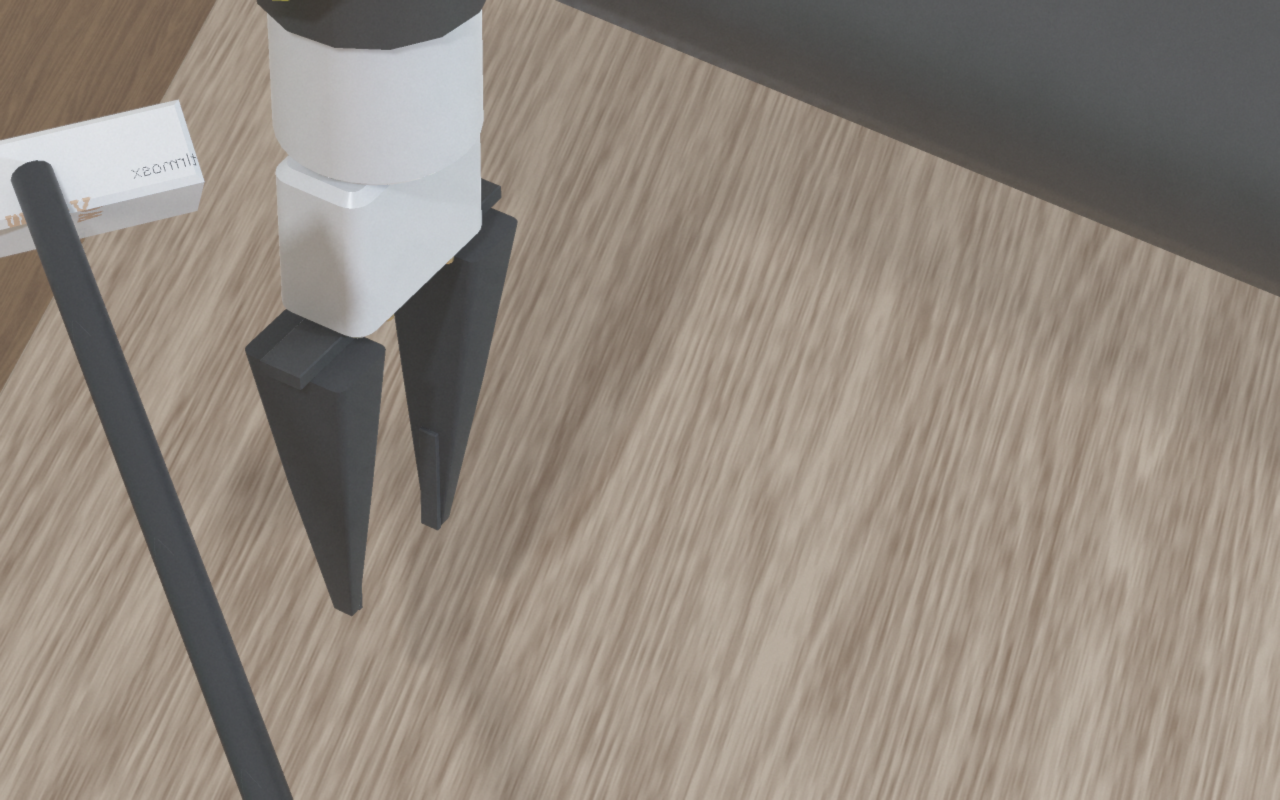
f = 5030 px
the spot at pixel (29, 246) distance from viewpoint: 137 centimeters.
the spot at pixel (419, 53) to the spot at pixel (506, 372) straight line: 44 centimeters.
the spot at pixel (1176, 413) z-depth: 191 centimeters.
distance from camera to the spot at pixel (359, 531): 165 centimeters.
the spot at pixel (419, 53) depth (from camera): 152 centimeters.
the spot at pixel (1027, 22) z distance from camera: 122 centimeters.
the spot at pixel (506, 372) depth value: 195 centimeters.
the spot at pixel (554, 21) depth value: 214 centimeters.
